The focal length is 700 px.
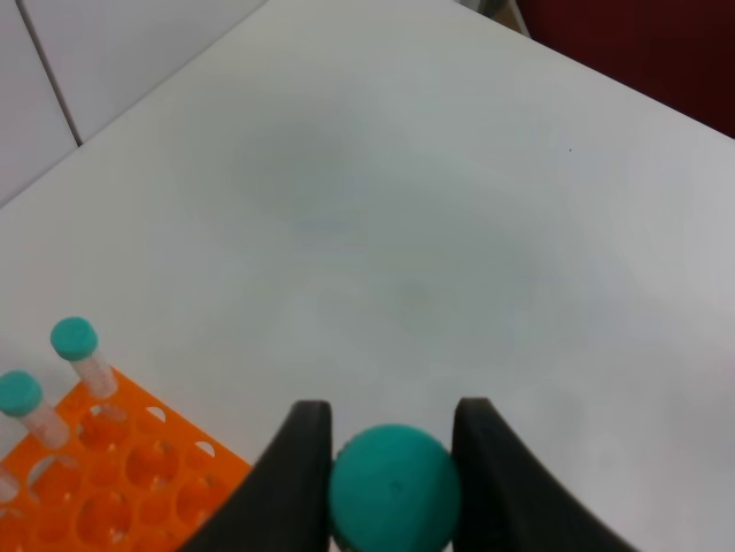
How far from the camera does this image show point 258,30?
2.192 feet

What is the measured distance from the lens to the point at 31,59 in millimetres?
486

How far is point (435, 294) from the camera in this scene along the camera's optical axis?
0.519 meters

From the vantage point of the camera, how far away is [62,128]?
54.6 cm

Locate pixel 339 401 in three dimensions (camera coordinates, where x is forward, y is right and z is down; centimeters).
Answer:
(47.0, -1.8, 8.7)

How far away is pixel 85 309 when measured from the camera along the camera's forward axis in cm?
49.7

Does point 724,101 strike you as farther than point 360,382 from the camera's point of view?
Yes

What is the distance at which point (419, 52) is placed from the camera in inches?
26.07

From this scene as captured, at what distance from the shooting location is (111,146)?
58.1cm

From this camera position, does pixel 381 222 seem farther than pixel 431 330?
Yes

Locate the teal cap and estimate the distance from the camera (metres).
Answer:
(396, 489), 0.102 metres

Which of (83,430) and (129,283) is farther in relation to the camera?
(129,283)

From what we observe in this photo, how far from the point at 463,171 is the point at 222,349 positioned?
24.8 centimetres

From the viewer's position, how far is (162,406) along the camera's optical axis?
0.411m

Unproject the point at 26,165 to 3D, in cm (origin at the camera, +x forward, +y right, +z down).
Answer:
(53.7, -25.8, -8.1)

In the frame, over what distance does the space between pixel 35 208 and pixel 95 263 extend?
7.4 centimetres

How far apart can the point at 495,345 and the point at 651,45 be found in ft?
2.601

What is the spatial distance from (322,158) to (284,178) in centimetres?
3.9
